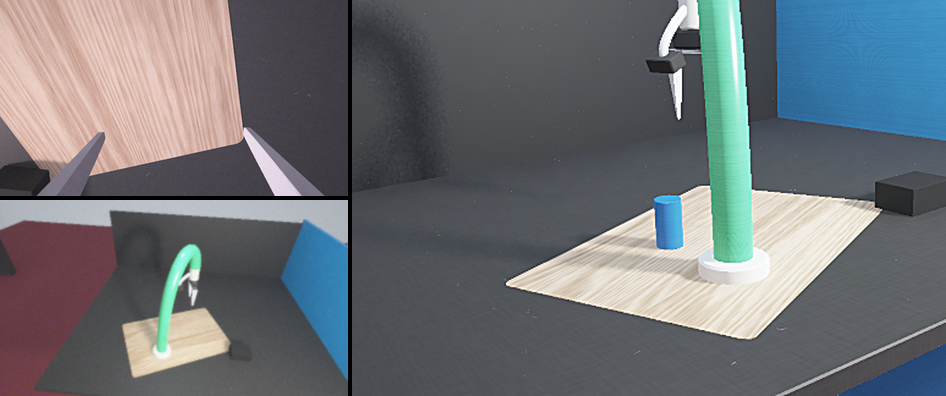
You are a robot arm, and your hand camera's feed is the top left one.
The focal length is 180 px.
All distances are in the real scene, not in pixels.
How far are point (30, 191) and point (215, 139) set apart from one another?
296 millimetres

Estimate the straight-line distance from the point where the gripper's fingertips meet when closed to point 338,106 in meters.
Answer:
0.31

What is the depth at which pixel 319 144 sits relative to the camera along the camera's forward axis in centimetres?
30.4

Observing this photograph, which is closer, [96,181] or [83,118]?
[83,118]

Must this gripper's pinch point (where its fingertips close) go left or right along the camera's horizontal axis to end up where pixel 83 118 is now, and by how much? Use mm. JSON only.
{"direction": "left", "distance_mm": 138}

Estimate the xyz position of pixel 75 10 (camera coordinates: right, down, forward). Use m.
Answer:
(-0.117, -0.104, 0.212)

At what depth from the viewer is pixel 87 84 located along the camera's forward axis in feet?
0.82

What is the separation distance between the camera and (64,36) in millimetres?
224

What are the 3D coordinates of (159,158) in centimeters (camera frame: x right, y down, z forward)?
(-2.5, 10.4, 30.7)

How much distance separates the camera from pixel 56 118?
0.27m

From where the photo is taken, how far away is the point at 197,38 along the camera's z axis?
229mm

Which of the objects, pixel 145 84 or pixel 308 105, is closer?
pixel 145 84

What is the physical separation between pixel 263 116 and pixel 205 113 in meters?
0.09

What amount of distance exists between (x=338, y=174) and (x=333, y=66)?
0.22 metres

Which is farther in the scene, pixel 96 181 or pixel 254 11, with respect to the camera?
pixel 96 181

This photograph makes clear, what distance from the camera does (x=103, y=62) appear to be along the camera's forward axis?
238mm

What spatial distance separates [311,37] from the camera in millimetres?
233

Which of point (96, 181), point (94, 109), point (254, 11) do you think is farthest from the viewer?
point (96, 181)

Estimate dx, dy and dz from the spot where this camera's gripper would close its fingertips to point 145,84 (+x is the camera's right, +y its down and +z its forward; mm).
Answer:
(-40, -40, 148)

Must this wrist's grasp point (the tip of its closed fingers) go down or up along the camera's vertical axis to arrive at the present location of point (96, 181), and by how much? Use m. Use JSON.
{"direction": "down", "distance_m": 0.131}

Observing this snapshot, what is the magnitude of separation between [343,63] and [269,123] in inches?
4.97

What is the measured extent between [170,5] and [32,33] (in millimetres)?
175

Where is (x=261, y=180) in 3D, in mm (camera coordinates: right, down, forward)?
(163, 153, 335)

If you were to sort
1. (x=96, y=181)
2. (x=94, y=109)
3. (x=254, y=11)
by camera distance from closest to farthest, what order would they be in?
(x=254, y=11) → (x=94, y=109) → (x=96, y=181)

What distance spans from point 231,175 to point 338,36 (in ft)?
0.87

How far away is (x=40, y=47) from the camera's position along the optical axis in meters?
0.23

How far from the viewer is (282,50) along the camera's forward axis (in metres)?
0.24
